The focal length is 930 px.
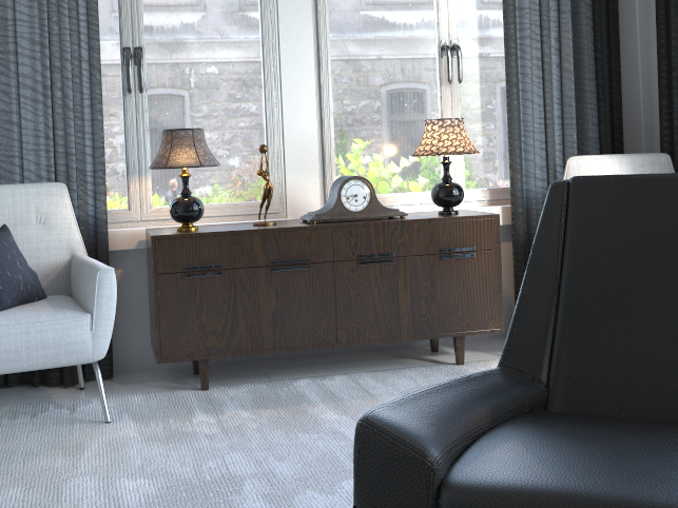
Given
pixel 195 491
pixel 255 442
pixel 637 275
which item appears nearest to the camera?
pixel 637 275

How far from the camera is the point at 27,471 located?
275cm

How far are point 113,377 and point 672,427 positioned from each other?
2587mm

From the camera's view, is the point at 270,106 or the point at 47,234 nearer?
the point at 47,234

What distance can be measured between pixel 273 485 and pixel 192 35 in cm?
212

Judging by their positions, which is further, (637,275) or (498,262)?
(498,262)

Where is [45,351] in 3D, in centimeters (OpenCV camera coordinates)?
(-98, 32, 311)

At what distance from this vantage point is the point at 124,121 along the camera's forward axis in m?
3.87

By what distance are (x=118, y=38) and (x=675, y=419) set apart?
2.79m

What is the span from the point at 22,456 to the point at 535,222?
7.94 ft

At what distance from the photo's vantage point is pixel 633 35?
444 centimetres

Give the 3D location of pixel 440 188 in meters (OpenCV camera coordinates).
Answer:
(0.41, -0.27, 3.85)

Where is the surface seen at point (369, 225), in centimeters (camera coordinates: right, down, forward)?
(12, -12, 368)

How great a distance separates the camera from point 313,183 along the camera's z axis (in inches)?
162

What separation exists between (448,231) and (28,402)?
175 centimetres

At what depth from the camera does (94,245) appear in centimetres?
378

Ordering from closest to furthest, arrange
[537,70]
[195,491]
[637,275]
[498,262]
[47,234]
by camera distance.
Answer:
[637,275] < [195,491] < [47,234] < [498,262] < [537,70]

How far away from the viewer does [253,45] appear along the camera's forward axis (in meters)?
4.00

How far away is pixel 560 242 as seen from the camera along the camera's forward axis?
2070 millimetres

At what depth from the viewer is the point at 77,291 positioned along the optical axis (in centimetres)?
342

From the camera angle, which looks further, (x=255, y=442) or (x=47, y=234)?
(x=47, y=234)

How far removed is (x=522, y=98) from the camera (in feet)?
13.8

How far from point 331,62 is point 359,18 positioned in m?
0.24
